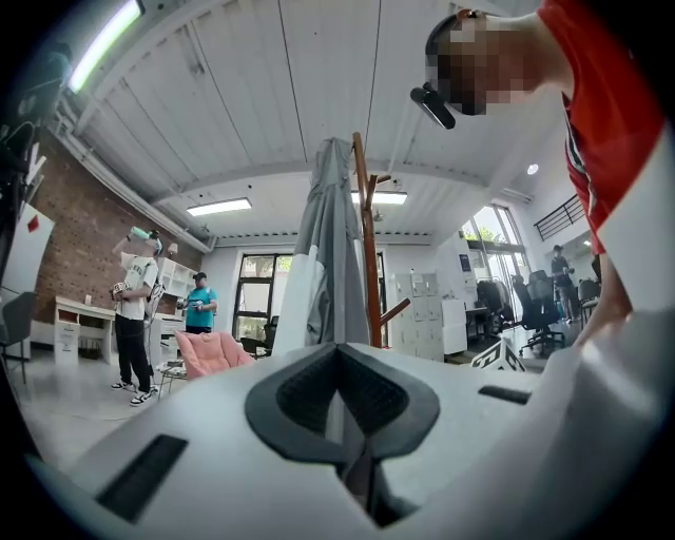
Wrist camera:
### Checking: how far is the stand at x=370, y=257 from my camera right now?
Approx. 0.37 m.

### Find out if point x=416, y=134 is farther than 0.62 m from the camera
Yes.

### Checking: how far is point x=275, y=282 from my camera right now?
Approx. 3.82 m.

